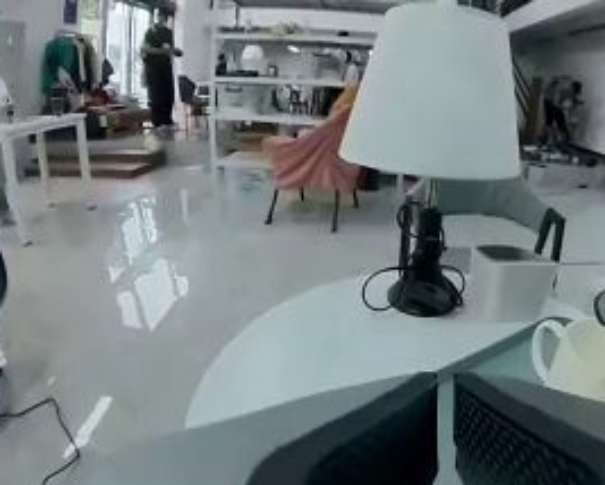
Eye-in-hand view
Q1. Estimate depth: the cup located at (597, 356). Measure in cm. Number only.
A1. 18.8

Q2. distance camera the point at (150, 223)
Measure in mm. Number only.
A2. 2660

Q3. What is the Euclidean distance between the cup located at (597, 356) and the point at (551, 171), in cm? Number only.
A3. 432.7

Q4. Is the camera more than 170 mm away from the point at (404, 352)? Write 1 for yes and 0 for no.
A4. 1

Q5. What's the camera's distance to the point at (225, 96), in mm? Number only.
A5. 3445

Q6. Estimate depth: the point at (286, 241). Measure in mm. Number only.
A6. 2300

